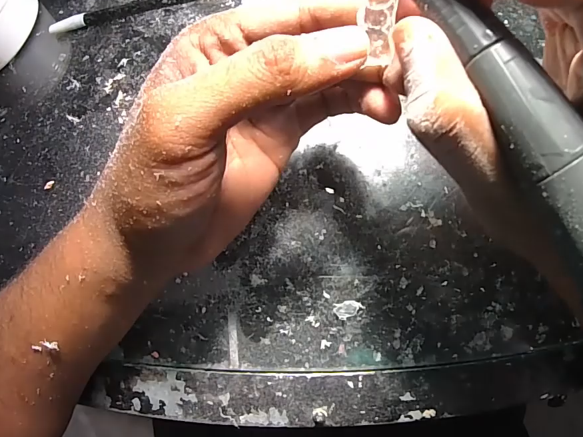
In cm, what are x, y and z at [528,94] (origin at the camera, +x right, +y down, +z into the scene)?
(5.7, -3.1, 8.5)

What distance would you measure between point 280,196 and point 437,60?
0.14 metres

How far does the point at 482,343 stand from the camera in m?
0.21

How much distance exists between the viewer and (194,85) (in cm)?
11.2

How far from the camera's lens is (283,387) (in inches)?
8.45

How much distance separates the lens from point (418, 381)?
20.8 cm

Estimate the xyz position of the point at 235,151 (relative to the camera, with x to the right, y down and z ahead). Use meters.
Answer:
(-0.024, -0.028, 0.170)

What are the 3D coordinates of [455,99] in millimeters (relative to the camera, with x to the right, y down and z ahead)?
(40, -30, 94)

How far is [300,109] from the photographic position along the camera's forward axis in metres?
0.19

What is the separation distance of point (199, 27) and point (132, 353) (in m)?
0.18

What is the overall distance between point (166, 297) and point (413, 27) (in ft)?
0.63

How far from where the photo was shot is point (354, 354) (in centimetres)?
21.3

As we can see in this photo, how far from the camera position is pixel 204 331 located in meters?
0.22

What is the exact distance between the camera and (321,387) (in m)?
0.21

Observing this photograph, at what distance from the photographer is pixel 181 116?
11.2cm
